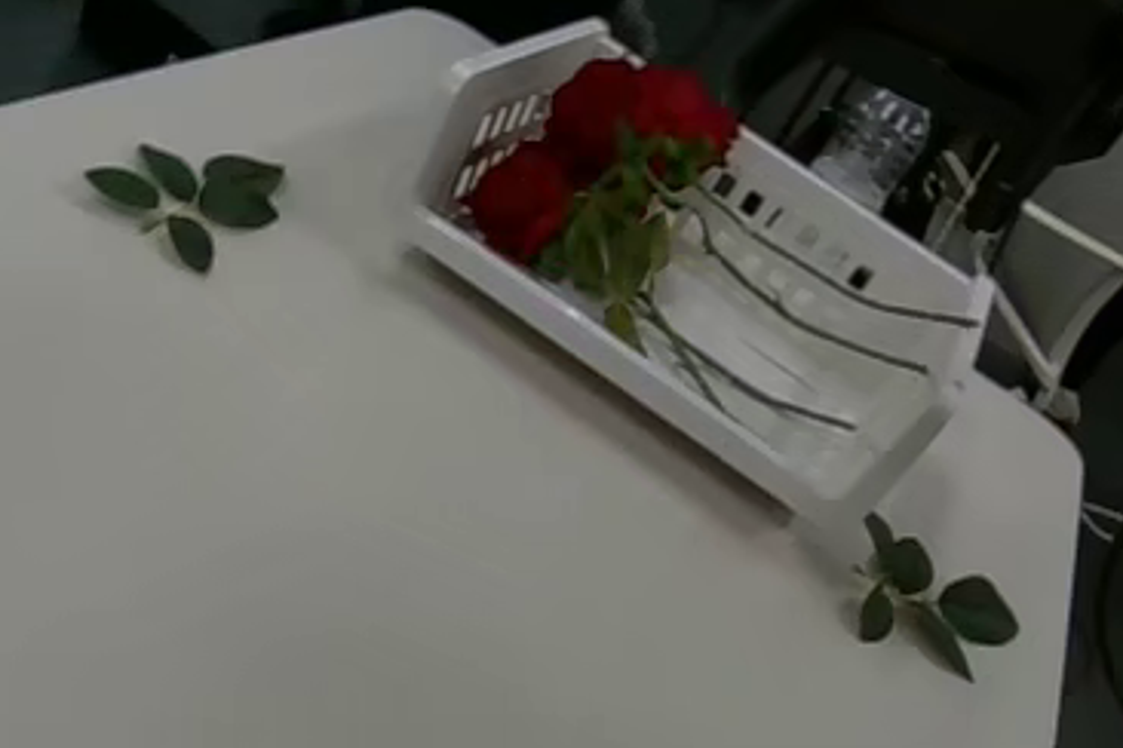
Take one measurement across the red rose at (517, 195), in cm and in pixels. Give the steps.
Physical size ≈ 6.4 cm
Opposite edges: (490, 168), (558, 235)
Size in pixels = √((558 - 490)² + (235 - 168)²) = 95 px
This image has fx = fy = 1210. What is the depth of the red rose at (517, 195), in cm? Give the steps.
Depth = focal length × physical size / size in pixels = 1210 × 6.4 / 95 = 81.5 cm
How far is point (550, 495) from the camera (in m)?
0.667
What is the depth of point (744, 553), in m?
0.704
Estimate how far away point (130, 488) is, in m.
0.539
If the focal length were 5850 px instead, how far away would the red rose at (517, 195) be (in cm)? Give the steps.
Depth = focal length × physical size / size in pixels = 5850 × 6.4 / 95 = 394.1 cm
